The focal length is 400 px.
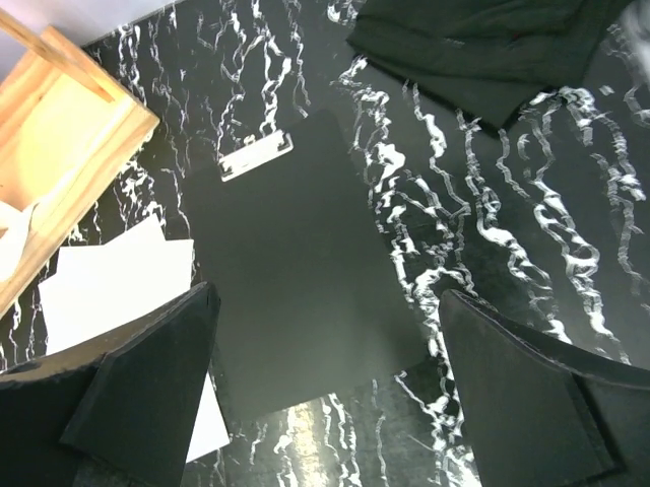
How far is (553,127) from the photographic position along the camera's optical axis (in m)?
0.400

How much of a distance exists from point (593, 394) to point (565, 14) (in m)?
0.478

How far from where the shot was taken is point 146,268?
1.655 ft

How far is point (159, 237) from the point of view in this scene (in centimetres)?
50.8

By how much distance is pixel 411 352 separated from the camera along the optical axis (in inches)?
15.50

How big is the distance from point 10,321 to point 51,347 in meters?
0.090

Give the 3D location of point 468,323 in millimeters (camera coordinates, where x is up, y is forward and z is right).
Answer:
(-22, 118, 41)

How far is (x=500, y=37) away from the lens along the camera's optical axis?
429 mm

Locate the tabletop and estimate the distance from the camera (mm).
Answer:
(306, 431), 407 mm

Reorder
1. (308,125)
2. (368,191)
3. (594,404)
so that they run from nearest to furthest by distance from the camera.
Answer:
(594,404)
(368,191)
(308,125)

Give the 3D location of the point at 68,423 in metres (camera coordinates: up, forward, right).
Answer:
(-0.030, 0.067, -0.044)

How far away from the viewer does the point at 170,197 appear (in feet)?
1.697

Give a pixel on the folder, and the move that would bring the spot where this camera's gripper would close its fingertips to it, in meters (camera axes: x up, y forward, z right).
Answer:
[296, 275], offset (-0.011, 0.295, -0.035)

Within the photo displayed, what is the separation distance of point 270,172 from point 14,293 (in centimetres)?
40.6

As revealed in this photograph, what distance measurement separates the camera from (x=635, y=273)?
0.354 meters

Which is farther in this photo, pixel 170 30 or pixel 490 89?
pixel 170 30

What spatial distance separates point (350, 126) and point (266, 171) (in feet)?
0.376

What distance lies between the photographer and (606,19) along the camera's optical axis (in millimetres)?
404

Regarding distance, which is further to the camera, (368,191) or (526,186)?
(368,191)
